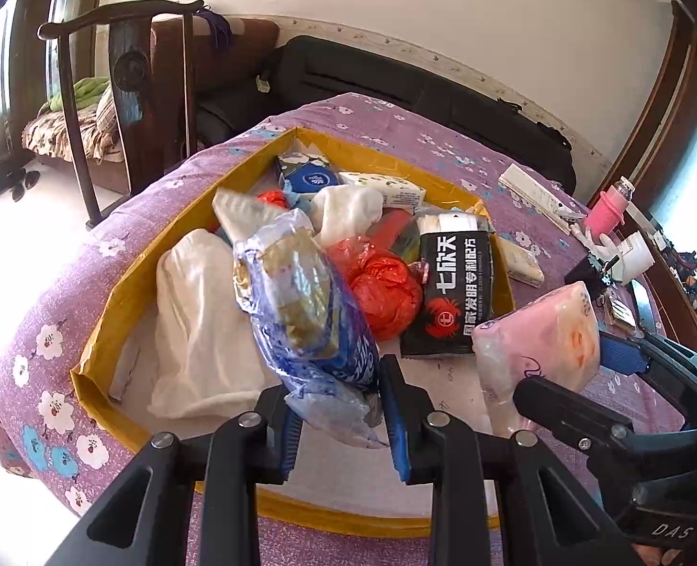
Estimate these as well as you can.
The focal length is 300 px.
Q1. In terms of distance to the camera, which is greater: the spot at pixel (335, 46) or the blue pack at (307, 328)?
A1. The spot at pixel (335, 46)

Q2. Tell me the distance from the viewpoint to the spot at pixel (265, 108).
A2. 126 centimeters

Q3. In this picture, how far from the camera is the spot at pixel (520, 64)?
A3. 115 centimeters

